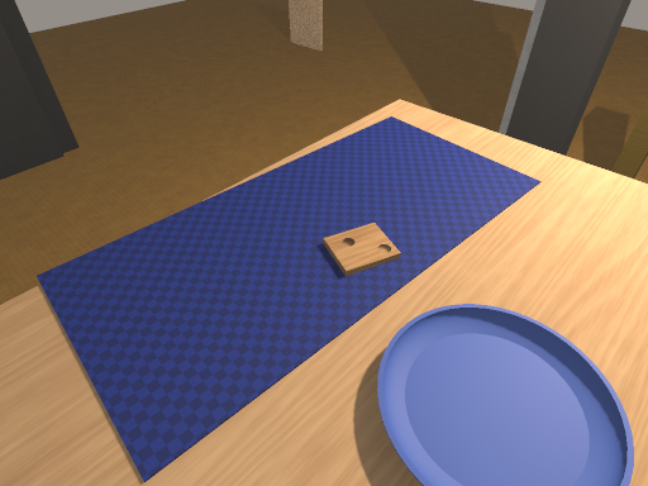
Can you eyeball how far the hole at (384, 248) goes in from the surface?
0.4 cm

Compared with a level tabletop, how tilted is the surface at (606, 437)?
27 deg

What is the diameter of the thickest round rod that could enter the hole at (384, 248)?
1.7 cm

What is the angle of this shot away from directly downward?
48 deg

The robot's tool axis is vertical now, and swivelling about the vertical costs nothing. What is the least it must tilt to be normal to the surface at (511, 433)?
0 deg

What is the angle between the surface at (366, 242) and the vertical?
90 deg

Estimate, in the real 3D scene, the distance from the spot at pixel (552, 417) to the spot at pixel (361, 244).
27.2 cm

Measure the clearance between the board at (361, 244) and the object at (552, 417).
9.8 cm

